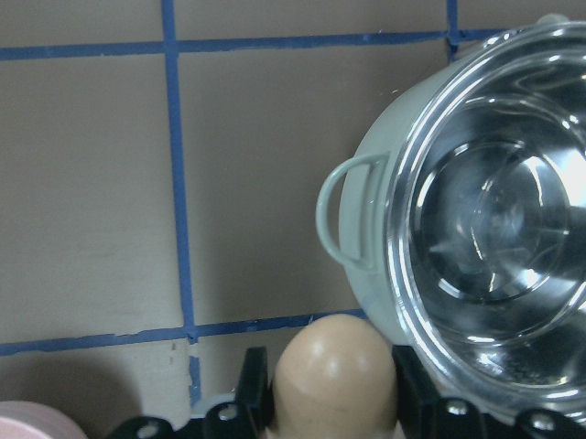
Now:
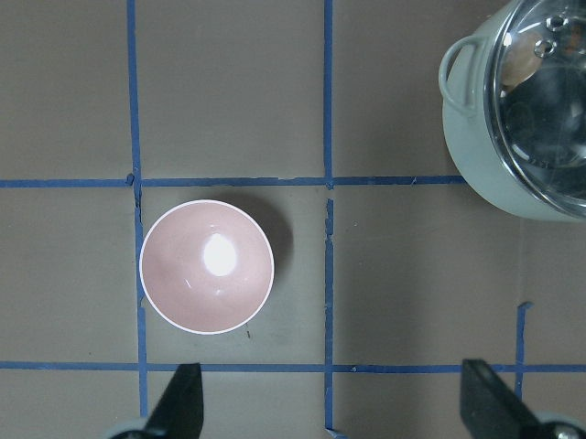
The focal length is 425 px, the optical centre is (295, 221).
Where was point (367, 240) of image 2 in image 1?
hidden
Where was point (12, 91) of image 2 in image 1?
out of view
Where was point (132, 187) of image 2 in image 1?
out of view
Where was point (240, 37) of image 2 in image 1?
[37, 134]
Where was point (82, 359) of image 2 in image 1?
out of view
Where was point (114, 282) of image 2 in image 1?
out of view
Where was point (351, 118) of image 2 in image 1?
[214, 241]
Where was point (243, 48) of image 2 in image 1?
[43, 148]
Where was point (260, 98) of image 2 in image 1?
[76, 221]
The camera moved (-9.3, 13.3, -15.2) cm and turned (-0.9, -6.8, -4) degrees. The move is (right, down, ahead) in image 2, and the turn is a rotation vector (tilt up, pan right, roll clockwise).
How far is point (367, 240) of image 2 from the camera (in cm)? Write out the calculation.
In image 1: hidden, so can't triangulate
Estimated depth ≈ 52.7 cm
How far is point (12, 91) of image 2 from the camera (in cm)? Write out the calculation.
In image 1: out of view, so can't triangulate
Estimated depth ≈ 52.6 cm
